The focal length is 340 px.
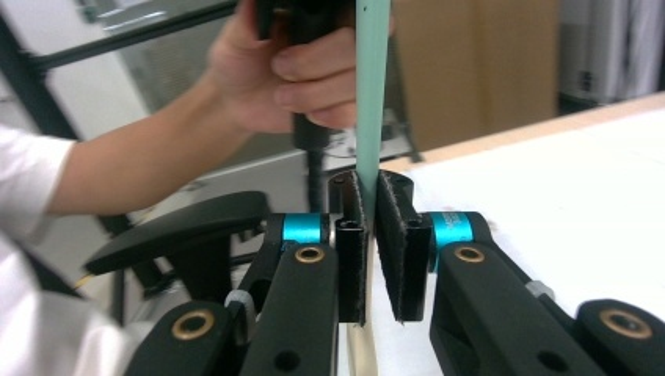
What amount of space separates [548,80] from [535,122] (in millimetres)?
215

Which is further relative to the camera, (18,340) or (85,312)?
(85,312)

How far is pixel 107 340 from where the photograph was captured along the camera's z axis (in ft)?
1.022

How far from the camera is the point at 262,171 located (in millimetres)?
2579

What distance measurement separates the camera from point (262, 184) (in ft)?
7.668

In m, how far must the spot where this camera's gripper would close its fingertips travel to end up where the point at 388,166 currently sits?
0.459

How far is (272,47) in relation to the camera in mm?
208

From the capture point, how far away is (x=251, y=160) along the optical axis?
8.858 ft

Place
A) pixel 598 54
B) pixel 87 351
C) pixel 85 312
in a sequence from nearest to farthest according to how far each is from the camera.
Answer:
pixel 87 351
pixel 85 312
pixel 598 54

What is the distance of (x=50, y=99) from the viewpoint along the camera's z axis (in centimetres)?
86.2

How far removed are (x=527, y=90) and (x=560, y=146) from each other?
1491 mm

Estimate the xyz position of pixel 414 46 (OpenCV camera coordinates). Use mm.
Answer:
(401, -689, 1657)

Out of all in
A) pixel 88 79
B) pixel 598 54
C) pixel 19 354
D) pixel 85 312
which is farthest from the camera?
pixel 88 79

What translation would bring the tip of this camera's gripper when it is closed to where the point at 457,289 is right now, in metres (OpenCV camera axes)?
(0.014, 0.012, -0.050)

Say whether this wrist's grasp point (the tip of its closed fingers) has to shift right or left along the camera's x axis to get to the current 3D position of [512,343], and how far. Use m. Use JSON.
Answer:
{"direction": "right", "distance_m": 0.017}

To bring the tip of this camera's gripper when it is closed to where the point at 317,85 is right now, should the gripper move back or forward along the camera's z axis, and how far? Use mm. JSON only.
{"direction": "forward", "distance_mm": 84}

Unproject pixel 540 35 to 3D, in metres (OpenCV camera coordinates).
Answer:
(0.982, -0.721, 1.599)

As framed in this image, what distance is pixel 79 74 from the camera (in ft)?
7.230

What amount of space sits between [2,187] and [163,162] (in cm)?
15.7

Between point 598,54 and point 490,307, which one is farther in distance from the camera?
point 598,54

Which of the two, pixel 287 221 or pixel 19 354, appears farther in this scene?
pixel 19 354

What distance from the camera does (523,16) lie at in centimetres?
156.5

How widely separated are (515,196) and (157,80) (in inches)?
97.24

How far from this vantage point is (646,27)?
107.7cm

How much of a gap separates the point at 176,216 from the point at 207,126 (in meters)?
0.247

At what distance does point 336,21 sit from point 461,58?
167.8 cm

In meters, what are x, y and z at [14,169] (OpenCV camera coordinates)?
(-0.304, -0.017, 0.324)
